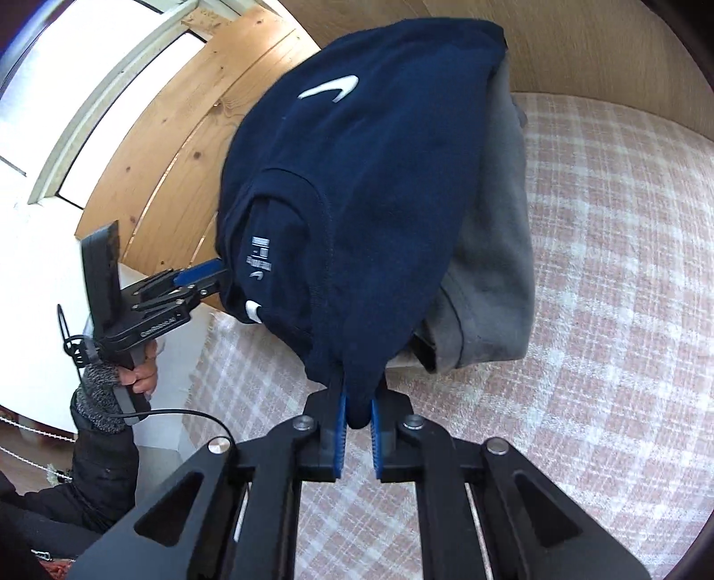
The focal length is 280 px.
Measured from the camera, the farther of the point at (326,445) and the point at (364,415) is the point at (364,415).
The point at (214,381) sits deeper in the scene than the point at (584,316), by 0.19 m.
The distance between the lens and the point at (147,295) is 0.22 m.
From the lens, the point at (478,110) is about 0.08 m away.
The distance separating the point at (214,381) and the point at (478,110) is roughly 0.37 m.
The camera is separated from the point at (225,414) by 0.27 m.
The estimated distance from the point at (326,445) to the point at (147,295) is 0.26 m.
